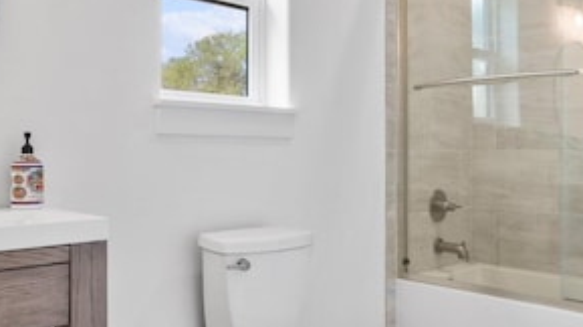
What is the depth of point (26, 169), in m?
1.464
